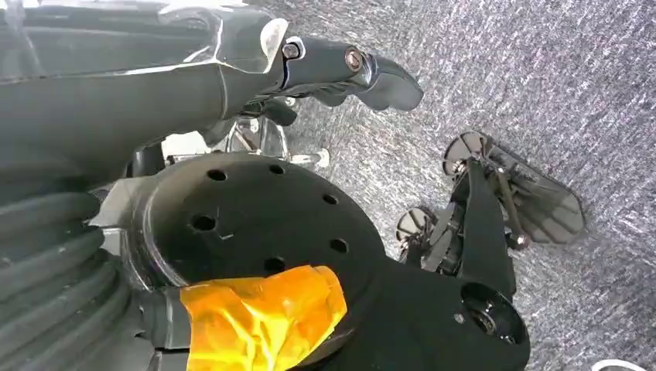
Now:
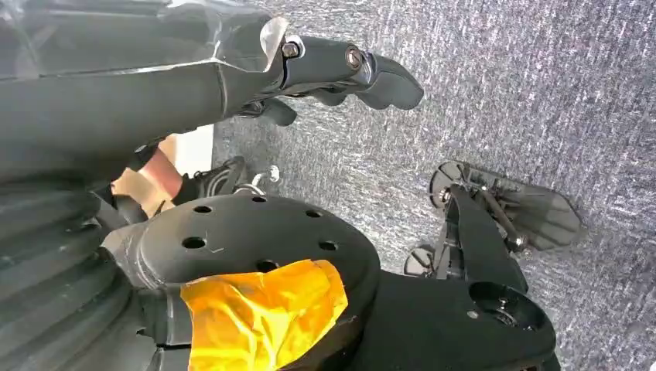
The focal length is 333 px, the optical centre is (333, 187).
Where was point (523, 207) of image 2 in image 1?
[533, 197]
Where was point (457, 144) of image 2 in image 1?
[487, 115]
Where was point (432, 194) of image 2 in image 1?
[446, 160]
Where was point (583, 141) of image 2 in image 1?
[620, 147]
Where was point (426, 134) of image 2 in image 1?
[458, 96]
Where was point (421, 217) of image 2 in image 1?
[428, 179]
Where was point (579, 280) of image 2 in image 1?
[560, 277]
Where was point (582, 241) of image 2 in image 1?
[579, 243]
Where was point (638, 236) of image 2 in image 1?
[635, 253]
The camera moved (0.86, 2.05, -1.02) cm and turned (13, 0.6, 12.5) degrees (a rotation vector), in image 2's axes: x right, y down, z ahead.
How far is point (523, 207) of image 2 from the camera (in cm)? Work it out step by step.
In image 1: (533, 197)
Lens distortion: small
Without the rotation = (533, 197) rotated by (-13, -0.6, -12.5) degrees = (537, 229)
Parallax in y = 229 − 207 = 22 px
Pixels from centre = 229 − 187 = 42 px
Depth = (focal length × move down − pixels from centre × move ahead) / parallax = (333 × 2.05 − 42 × (-1.02)) / 22 = (682.65 − (-42.84)) / 22 = 725.49 / 22 = 33.0 cm
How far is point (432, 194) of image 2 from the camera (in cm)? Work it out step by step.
In image 1: (446, 160)
Lens distortion: small
Without the rotation = (446, 160) rotated by (-13, -0.6, -12.5) degrees = (442, 212)
Parallax in y = 212 − 194 = 18 px
Pixels from centre = 212 − 187 = 25 px
Depth = (focal length × move down − pixels from centre × move ahead) / parallax = (333 × 2.05 − 25 × (-1.02)) / 18 = (682.65 − (-25.5)) / 18 = 708.15 / 18 = 39.3 cm
